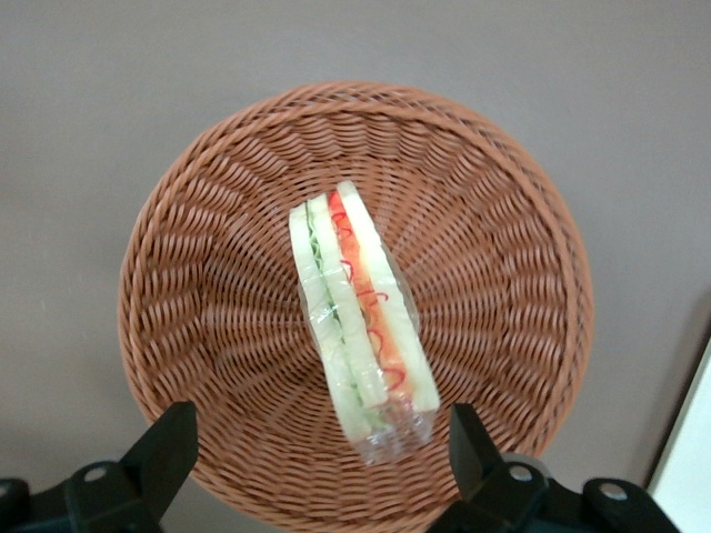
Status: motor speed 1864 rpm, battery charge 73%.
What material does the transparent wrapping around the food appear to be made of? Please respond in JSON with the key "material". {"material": "plastic"}
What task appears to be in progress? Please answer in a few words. Picking or placing a wrapped sandwich
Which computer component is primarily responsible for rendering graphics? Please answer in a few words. The graphics processing unit (GPU)
I want to know how far the spot at column 376, row 514 is from the camera. I need it in inches. 11.6 inches.
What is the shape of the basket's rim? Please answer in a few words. Round
Looking at this photo, what's the depth of the reddish-brown wicker basket near column 222, row 279, in inches? 11.8 inches.
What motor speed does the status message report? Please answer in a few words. 1864 rpm
